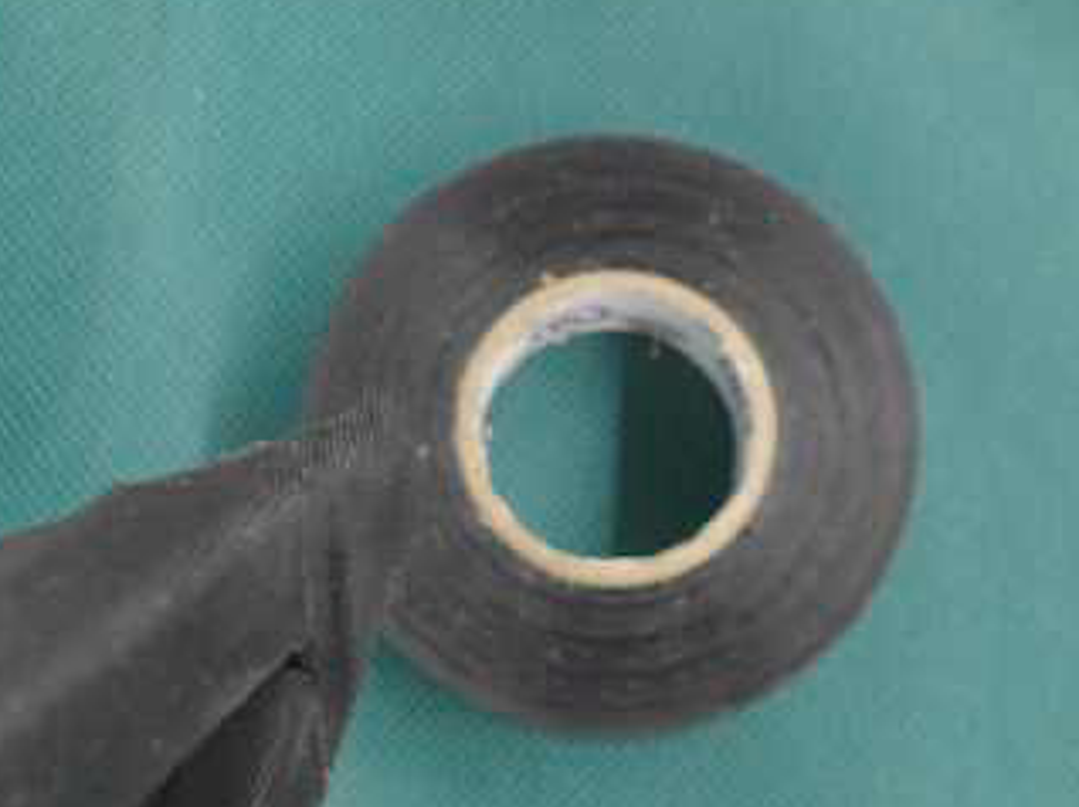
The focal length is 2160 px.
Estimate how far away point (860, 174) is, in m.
0.27
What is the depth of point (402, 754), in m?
0.25
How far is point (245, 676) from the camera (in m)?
0.13
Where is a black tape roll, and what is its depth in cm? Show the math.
Position in the image: (578, 235)
Endpoints: (528, 151), (725, 707)
Size in pixels = sqrt((725 - 528)^2 + (707 - 151)^2) = 590 px
Actual size: about 6.7 cm
Distance from the camera = focal length * actual size / size in pixels = 2160 * 6.7 / 590 = 24.5 cm
